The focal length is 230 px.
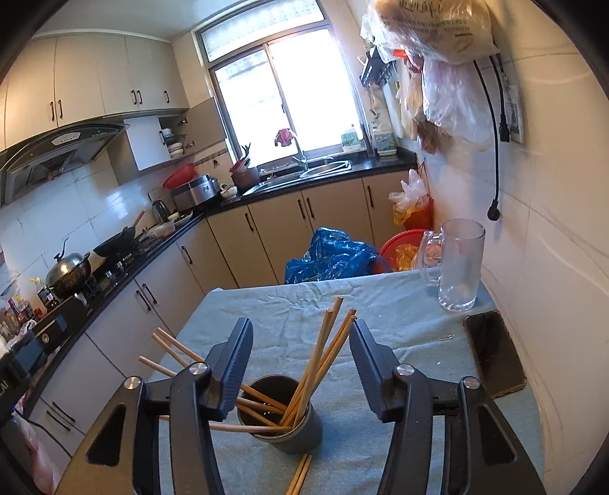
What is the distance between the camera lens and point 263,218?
1.490 m

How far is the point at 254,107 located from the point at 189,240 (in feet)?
4.193

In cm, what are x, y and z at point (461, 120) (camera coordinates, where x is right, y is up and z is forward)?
(37.2, 32.8, 36.7)

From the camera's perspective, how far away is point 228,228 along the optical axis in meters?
1.575

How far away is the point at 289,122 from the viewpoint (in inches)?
65.66

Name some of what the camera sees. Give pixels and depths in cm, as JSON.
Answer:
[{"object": "blue cloth-covered table", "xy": [400, 320], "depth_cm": 38.7}]

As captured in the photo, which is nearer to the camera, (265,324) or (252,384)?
(252,384)

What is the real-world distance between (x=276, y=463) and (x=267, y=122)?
211.0 centimetres

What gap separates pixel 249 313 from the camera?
52.5 cm

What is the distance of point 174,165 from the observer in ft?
6.206

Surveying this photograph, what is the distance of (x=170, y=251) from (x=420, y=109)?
139.3 cm

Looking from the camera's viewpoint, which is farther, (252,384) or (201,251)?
(201,251)

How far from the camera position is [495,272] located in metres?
0.484

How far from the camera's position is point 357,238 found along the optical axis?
1.438m

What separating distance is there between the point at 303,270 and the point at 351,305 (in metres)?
0.416

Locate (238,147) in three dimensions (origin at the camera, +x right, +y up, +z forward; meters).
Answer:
(-0.546, 1.024, 1.843)

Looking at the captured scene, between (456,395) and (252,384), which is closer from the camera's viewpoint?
(456,395)

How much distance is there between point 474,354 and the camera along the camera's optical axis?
10.48 inches
